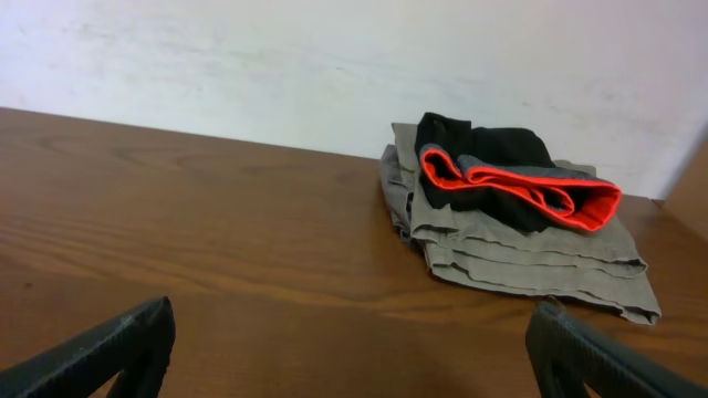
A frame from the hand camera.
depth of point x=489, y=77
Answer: approximately 548 mm
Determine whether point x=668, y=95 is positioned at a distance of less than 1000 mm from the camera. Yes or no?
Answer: yes
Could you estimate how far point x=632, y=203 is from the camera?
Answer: approximately 602 mm
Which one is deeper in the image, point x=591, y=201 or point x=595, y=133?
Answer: point x=595, y=133
